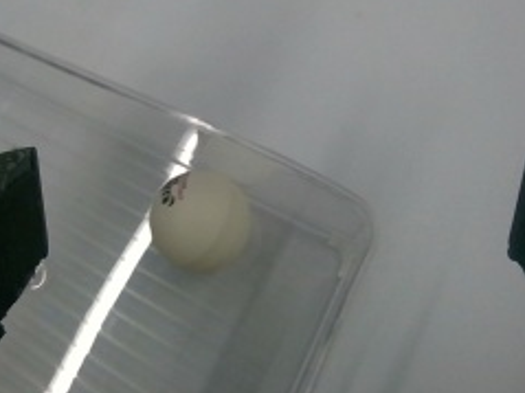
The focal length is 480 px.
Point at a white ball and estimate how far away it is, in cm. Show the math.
Position in the image: (200, 214)
Endpoints: (150, 221), (251, 221)
Size in pixels = 251 - 150 = 101 px
Physical size ≈ 4.0 cm
Depth = focal length * physical size / size in pixels = 480 * 4.0 / 101 = 19.0 cm
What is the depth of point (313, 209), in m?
0.217
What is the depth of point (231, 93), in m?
0.243
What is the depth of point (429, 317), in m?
0.196
